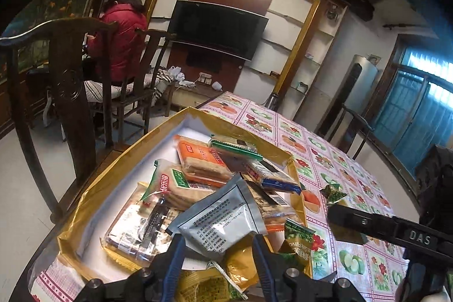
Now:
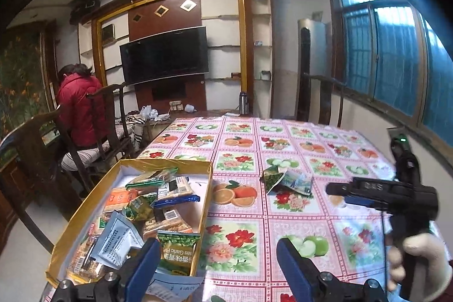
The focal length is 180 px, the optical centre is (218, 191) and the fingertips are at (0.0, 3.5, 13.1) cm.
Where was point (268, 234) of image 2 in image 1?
[333, 245]
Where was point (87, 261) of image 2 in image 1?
[151, 234]
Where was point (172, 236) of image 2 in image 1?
[296, 229]
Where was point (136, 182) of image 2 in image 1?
[225, 143]
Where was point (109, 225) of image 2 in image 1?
[222, 191]
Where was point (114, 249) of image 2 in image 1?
[211, 225]
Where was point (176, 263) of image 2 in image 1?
[301, 260]
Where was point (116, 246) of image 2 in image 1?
[216, 222]
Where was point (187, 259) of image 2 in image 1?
[307, 257]
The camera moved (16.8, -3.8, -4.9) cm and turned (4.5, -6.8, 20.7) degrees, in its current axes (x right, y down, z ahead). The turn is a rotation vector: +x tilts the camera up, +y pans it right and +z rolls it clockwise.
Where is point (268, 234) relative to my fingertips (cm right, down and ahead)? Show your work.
Same point in image 1: (333, 245)
Lens distortion: too large to triangulate
Depth by eye ≈ 27.0 cm
Right of the camera ≈ 7.8 cm
Down from the camera ≈ 6.7 cm
From the fingertips = (right, down, depth) - fingertips = (7.8, 6.7, 27.0) - (0.0, 3.5, 13.1) = (7.8, 3.2, 13.9) cm
Between the fingers? no
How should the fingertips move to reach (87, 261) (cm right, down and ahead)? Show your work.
Same point in image 1: (151, 234)
Lens distortion: too large to triangulate
Depth by eye ≈ 19.7 cm
Right of the camera ≈ -19.3 cm
Down from the camera ≈ 10.3 cm
From the fingertips = (right, down, depth) - fingertips = (-19.3, 10.3, 19.7) - (0.0, 3.5, 13.1) = (-19.3, 6.8, 6.6) cm
Between the fingers? no
